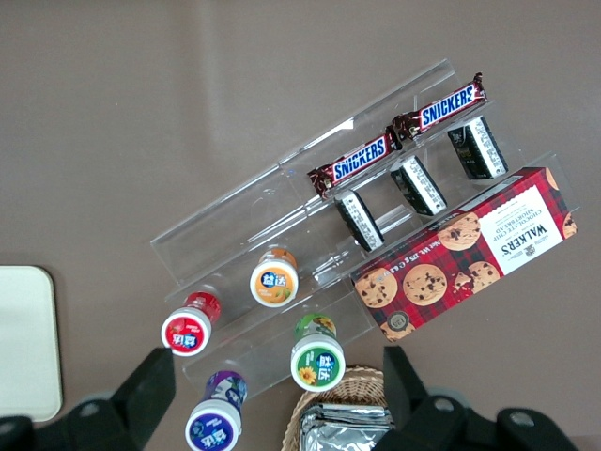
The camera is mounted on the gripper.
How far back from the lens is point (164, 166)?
Approximately 0.571 m.
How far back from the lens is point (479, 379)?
Approximately 0.629 m.
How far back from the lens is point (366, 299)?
Approximately 0.439 m.
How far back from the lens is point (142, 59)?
Approximately 0.552 m.
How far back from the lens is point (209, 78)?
Approximately 0.559 m.
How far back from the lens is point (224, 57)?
Approximately 0.556 m.
